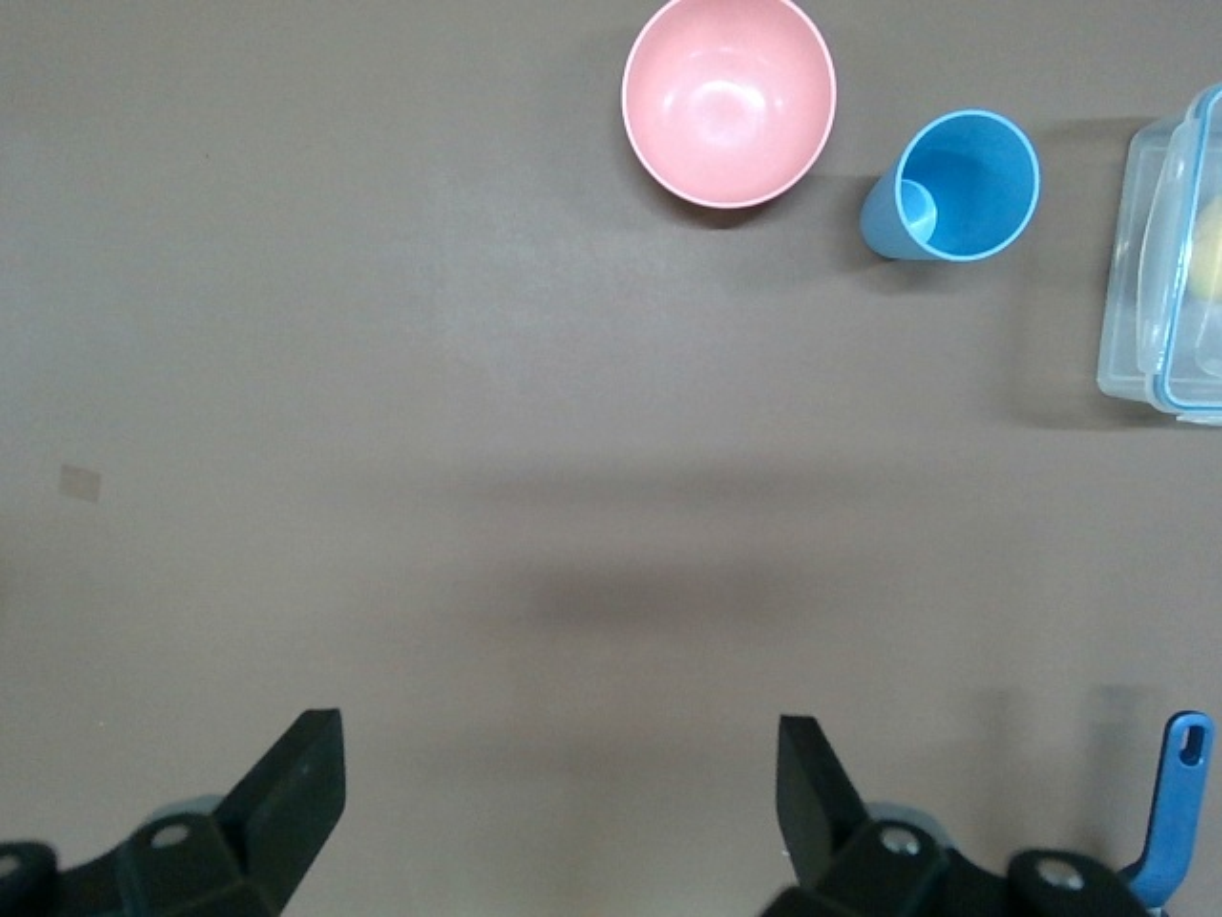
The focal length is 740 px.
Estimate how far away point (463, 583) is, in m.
0.56
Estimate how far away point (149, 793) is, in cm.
59.0
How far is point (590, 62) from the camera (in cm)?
50.7
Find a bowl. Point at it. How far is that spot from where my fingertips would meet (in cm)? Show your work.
Where the fingertips would meet: at (567, 730), depth ≈ 16.4 cm
Bowl: at (728, 100), depth ≈ 49.8 cm
Forward = object depth - fingertip depth = 49.8 - 16.4 = 33.4 cm
Right of the fingertips ≈ 8.7 cm
Down from the fingertips ≈ -30.4 cm
Total distance = √(forward² + right² + down²) = √(33.4² + 8.7² + (-30.4)²) = 46.0 cm
